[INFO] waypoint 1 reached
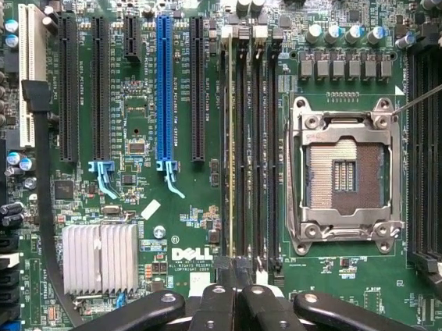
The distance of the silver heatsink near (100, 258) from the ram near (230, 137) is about 0.11 meters.
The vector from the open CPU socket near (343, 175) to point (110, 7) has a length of 0.19 meters.
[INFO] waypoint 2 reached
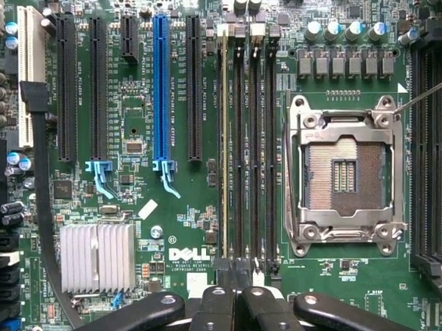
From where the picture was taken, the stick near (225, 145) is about 0.19 meters away.
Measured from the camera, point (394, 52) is 0.20 meters away.
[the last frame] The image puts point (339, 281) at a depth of 0.20 meters.
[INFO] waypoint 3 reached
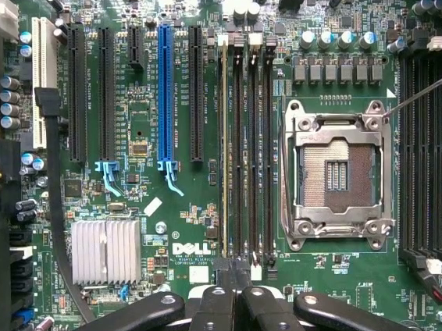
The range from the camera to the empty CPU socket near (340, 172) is 0.21 meters.
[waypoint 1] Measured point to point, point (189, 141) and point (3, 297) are 0.15 meters apart.
